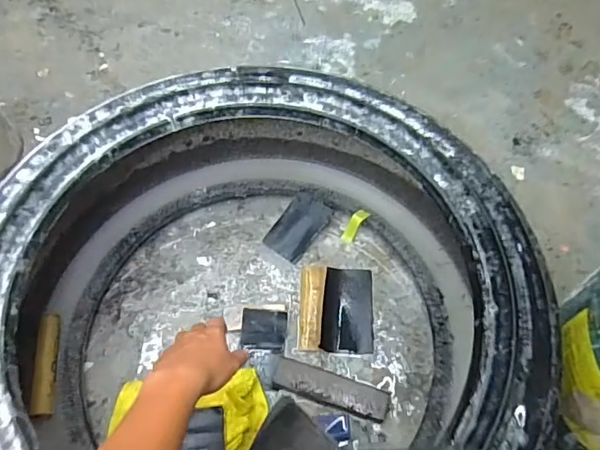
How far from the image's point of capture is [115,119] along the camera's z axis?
0.629 metres

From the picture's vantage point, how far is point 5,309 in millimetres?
514

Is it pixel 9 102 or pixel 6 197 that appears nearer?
pixel 6 197

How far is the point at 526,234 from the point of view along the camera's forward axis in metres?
0.547

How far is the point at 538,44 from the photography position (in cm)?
107.7

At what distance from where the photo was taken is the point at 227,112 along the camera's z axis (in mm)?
666

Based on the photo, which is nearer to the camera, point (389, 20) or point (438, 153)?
point (438, 153)

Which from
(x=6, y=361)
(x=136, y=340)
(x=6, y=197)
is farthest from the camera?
(x=136, y=340)

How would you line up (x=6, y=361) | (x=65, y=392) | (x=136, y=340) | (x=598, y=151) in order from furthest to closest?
(x=598, y=151)
(x=136, y=340)
(x=65, y=392)
(x=6, y=361)

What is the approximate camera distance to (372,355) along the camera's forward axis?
2.371 feet

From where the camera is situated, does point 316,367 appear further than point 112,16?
No

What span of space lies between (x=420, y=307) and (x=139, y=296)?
1.470 feet

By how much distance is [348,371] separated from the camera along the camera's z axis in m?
0.707

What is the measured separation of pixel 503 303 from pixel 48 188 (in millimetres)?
538

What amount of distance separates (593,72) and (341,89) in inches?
27.68

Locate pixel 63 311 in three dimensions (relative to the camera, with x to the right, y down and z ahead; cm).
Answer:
(-35.3, 12.9, 71.9)

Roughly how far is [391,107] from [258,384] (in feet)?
1.401

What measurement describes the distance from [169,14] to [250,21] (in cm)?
19.4

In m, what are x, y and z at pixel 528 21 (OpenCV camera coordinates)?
(0.528, -0.470, 1.111)

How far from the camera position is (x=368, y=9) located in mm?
1138

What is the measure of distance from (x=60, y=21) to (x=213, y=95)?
2.285 feet

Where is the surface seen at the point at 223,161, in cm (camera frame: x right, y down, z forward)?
(-13.6, -11.4, 86.3)

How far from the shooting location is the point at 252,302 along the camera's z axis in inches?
30.02
